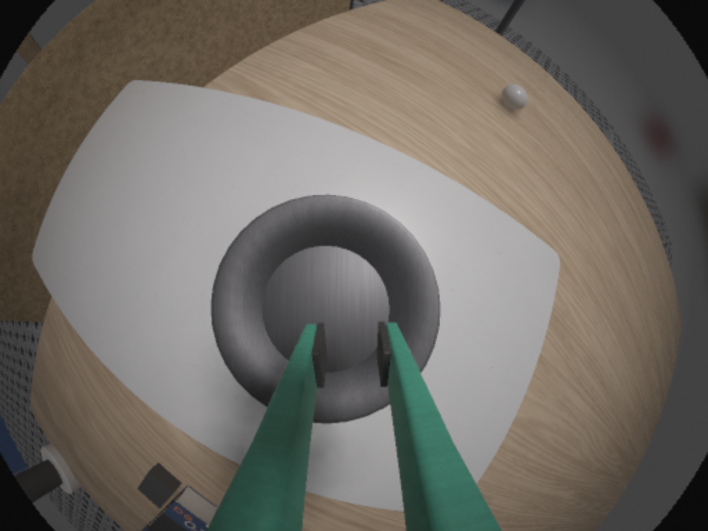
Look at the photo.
estimated depth of the ball at [515, 97]:
23 centimetres
estimated 3D distance, the ball at [515, 97] to the point at [517, 398]:
37 centimetres
less depth (the point at [604, 369] vs the block at [169, 476]):
The block at [169, 476]
Euclidean distance the plate at [327, 282] to the point at [208, 201]:
13 centimetres
greater camera distance (the plate at [327, 282], the point at [338, 71]):
The point at [338, 71]
sensor-to-point at [425, 246] distance:
21 centimetres
range to the point at [208, 201]:
19 centimetres
camera depth of the point at [517, 398]:
19 centimetres
